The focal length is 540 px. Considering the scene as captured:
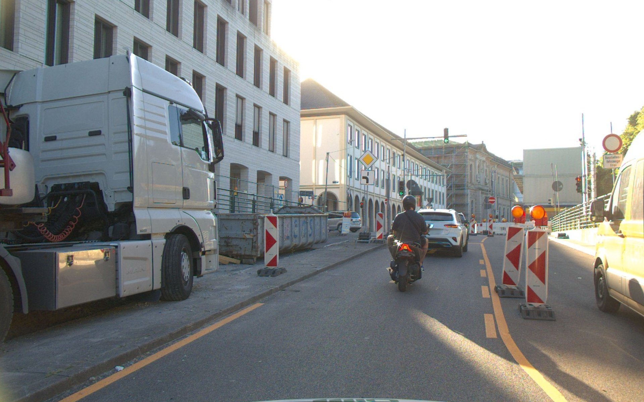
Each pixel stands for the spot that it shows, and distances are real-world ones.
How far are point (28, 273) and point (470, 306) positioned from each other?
6.04 metres

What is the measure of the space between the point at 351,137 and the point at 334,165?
12.8 feet

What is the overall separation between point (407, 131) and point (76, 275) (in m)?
27.2

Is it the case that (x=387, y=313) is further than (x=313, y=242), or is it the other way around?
(x=313, y=242)

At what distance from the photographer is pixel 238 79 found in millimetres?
32536

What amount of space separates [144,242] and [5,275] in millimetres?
2278

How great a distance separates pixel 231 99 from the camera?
104 feet

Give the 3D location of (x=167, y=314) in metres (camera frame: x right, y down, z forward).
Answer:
(-2.08, 1.45, 7.03)

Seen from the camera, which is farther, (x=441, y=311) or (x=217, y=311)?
(x=441, y=311)

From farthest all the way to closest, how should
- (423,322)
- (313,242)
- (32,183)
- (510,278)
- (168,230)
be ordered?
1. (313,242)
2. (510,278)
3. (168,230)
4. (423,322)
5. (32,183)

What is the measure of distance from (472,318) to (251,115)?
28.4 meters

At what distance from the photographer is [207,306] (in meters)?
7.68

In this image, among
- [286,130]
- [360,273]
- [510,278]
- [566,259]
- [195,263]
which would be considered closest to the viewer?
[195,263]

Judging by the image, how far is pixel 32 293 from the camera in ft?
18.4

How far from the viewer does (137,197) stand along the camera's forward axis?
7.17 metres

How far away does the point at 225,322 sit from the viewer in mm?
7088

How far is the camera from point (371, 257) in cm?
1618

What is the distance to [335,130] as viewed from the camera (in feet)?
177

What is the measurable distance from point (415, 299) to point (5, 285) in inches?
233

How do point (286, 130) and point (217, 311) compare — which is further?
point (286, 130)

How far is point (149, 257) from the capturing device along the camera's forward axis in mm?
7334

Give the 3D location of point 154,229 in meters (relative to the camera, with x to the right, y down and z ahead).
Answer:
(-2.37, 0.42, 7.43)

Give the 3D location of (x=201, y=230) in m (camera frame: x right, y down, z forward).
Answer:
(-2.03, 0.50, 8.72)
